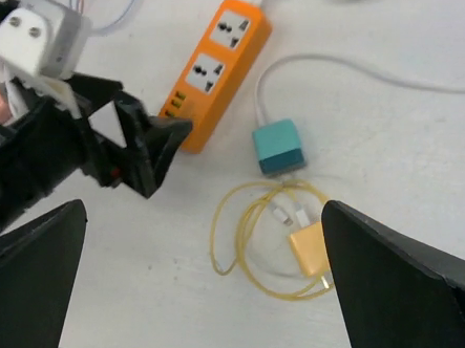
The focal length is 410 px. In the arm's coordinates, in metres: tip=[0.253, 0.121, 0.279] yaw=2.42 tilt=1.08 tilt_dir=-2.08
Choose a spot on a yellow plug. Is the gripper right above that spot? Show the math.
Yellow plug: at (307, 242)
Spot straight below the gripper: (304, 222)
Gap right in the picture ≈ 0.005 m
Gap up in the picture ≈ -0.018 m
Picture right, in the arm's axes = (cos(yaw), sin(yaw)) = (cos(2.42), sin(2.42)) = (-0.751, 0.661)
Picture up, in the arm's axes = (-sin(yaw), cos(yaw)) = (-0.661, -0.751)
Move = gap right * picture right + gap up * picture up = 0.005 * (-0.751, 0.661) + (-0.018) * (-0.661, -0.751) = (0.008, 0.017) m
New position = tip + move = (0.253, 0.121) + (0.008, 0.017) = (0.261, 0.138) m
Distance to move = sqrt(0.008^2 + 0.017^2) = 0.019 m
Lined up (within 0.02 m)? 0.019 < 0.02, so yes
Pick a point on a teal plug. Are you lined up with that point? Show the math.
Teal plug: at (276, 138)
Spot straight below the gripper: (304, 222)
Gap right in the picture ≈ -0.019 m
Gap up in the picture ≈ 0.076 m
Picture right, in the arm's axes = (cos(yaw), sin(yaw)) = (cos(2.42), sin(2.42)) = (-0.751, 0.661)
Picture up, in the arm's axes = (-sin(yaw), cos(yaw)) = (-0.661, -0.751)
Move = gap right * picture right + gap up * picture up = -0.019 * (-0.751, 0.661) + 0.076 * (-0.661, -0.751) = (-0.036, -0.070) m
New position = tip + move = (0.253, 0.121) + (-0.036, -0.070) = (0.217, 0.051) m
Distance to move = sqrt((-0.036)^2 + (-0.070)^2) = 0.079 m
Lined up (within 0.02 m)? 0.079 >= 0.02, so no
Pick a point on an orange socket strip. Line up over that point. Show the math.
Orange socket strip: at (232, 43)
Spot straight below the gripper: (304, 222)
Gap right in the picture ≈ -0.058 m
Gap up in the picture ≈ 0.172 m
Picture right, in the arm's axes = (cos(yaw), sin(yaw)) = (cos(2.42), sin(2.42)) = (-0.751, 0.661)
Picture up, in the arm's axes = (-sin(yaw), cos(yaw)) = (-0.661, -0.751)
Move = gap right * picture right + gap up * picture up = -0.058 * (-0.751, 0.661) + 0.172 * (-0.661, -0.751) = (-0.070, -0.168) m
New position = tip + move = (0.253, 0.121) + (-0.070, -0.168) = (0.183, -0.047) m
Distance to move = sqrt((-0.070)^2 + (-0.168)^2) = 0.182 m
Lined up before moving (within 0.02 m)? 0.182 >= 0.02, so no
